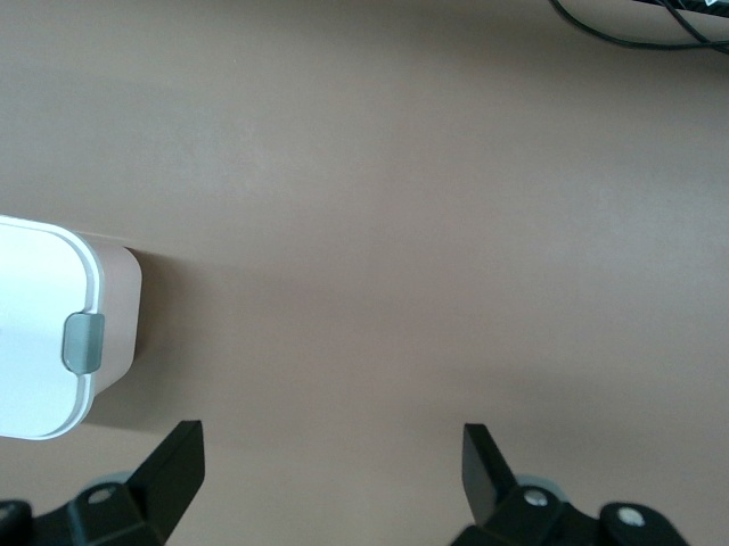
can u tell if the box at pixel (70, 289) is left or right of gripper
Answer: Left.
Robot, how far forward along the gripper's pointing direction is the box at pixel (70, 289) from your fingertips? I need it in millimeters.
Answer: 300 mm.
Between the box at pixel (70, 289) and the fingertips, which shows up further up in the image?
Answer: The box at pixel (70, 289).
